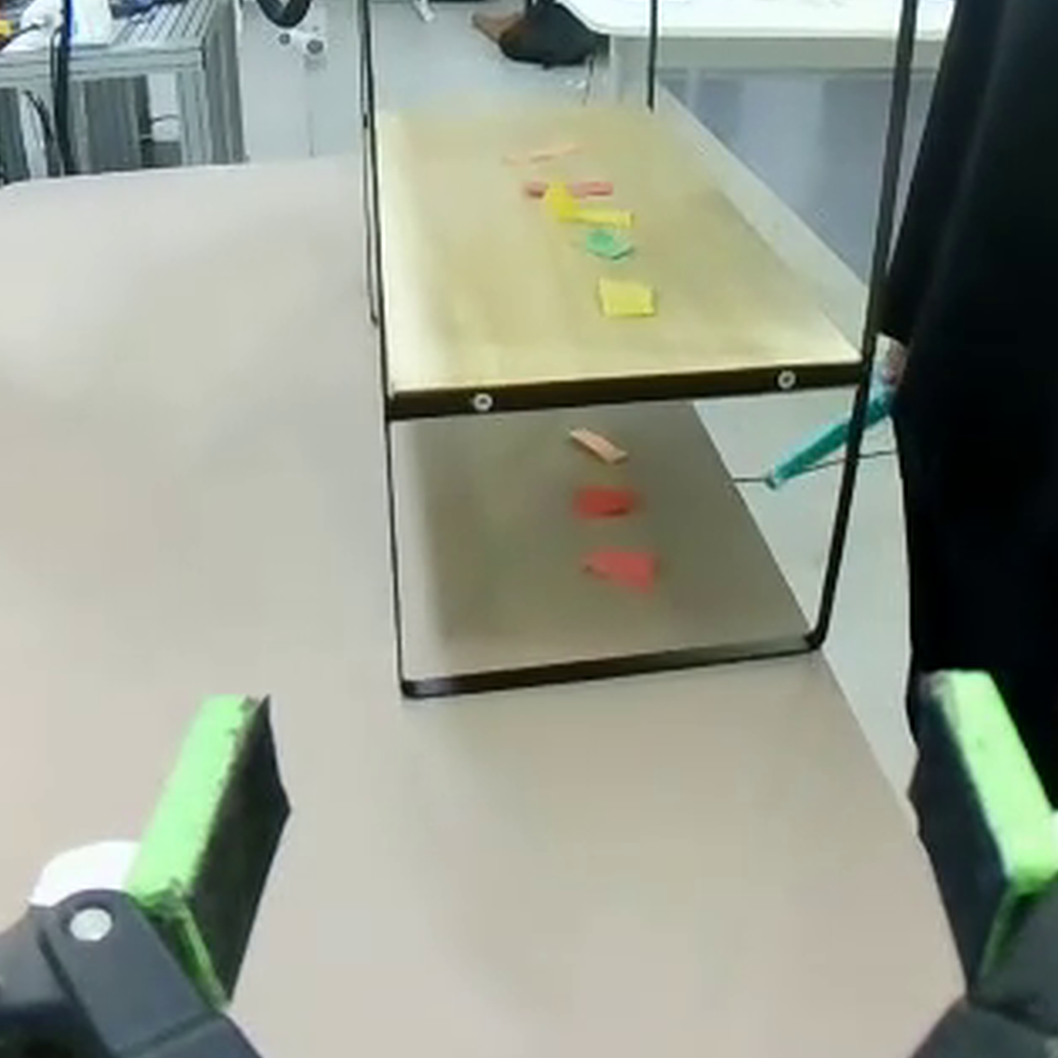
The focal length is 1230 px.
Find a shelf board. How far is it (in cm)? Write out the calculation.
Position in the image: (490, 284)
Edge pixels: (382, 266), (762, 240)
Apparent size = √((762 − 382)² + (266 − 240)²) = 381 px
Actual size ≈ 19.2 cm
Depth = focal length × actual size ÷ apparent size = 1230 × 19.2 ÷ 381 = 62.0 cm
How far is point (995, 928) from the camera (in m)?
0.101
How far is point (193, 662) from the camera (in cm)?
57.1
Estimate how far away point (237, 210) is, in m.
1.162
